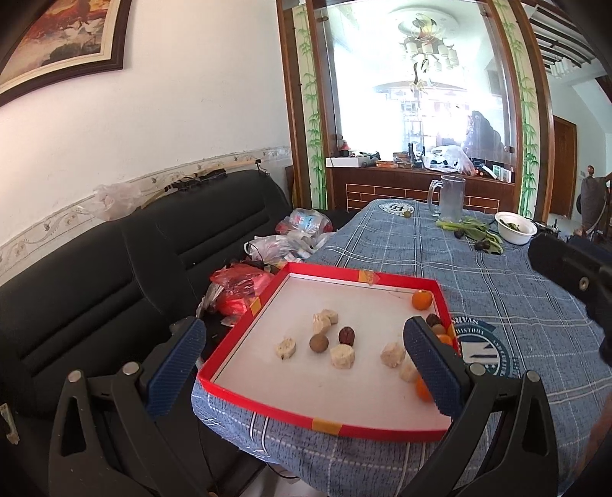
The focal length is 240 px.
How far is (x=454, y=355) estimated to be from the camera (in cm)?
7.1

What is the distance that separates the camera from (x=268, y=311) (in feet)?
1.07

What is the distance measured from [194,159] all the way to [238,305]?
0.86 metres

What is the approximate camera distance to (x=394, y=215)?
0.71 meters

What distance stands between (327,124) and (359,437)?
1.57 m

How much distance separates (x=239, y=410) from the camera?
0.650 ft

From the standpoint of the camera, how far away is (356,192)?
1.41 meters

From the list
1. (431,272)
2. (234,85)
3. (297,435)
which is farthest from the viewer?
(234,85)

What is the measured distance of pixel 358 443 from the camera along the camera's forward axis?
0.16 metres

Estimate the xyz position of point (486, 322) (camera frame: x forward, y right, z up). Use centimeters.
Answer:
(26.6, 28.0, -10.6)

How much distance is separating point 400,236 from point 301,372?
0.46 metres

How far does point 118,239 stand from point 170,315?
1.123 feet

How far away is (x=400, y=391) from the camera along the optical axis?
7.75 inches

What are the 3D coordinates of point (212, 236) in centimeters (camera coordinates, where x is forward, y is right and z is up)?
(100.2, -41.0, 7.0)

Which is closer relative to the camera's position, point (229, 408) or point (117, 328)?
point (229, 408)

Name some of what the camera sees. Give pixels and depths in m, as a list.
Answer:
- sofa (114, 267): 0.629 m
- shallow red tray (268, 409): 0.169 m
- red plastic bag (239, 284): 0.781 m

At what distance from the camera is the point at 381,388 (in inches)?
8.06

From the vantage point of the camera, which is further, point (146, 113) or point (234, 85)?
point (234, 85)
